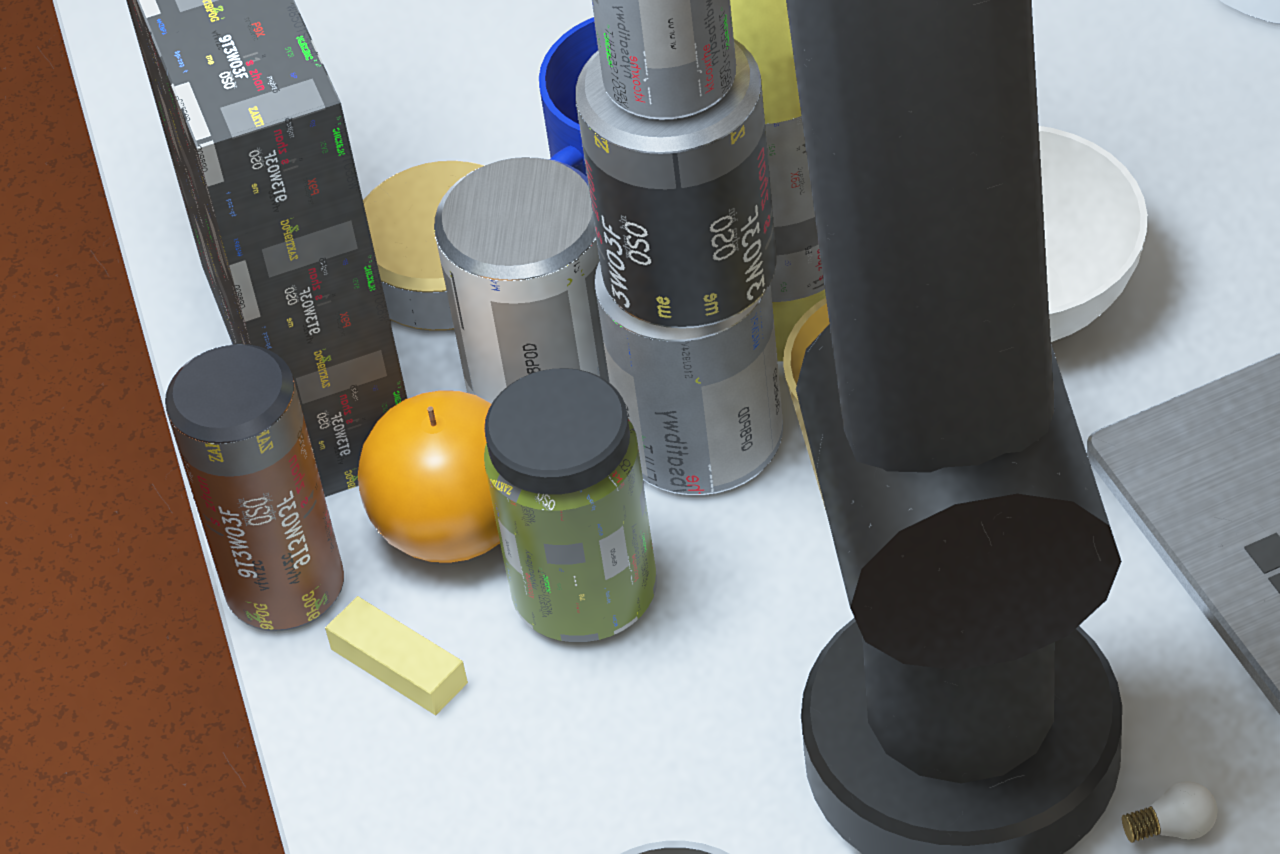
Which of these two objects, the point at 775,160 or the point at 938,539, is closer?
the point at 938,539

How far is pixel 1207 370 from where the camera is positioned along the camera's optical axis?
1.420 meters

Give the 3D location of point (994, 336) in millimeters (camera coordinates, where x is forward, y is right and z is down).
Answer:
(1057, 118, -30)

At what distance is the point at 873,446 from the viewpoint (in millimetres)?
1111

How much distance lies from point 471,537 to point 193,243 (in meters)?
0.268

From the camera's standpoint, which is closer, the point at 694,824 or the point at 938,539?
the point at 938,539

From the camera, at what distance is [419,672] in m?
1.330

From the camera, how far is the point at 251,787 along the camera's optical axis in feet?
7.197

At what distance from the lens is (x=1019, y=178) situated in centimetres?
101.5

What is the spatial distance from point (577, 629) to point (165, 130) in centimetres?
30.4

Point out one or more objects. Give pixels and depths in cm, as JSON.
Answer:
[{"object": "block", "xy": [396, 655], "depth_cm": 133.7}]

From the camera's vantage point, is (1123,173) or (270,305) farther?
(1123,173)

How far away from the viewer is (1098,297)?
1.390m

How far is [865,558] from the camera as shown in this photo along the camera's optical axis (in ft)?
3.638

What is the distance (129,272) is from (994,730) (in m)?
0.524

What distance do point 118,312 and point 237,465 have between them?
125.1cm

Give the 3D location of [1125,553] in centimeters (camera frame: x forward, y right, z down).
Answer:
(135.8, 20.8, 5.4)

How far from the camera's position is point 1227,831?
1.262 metres
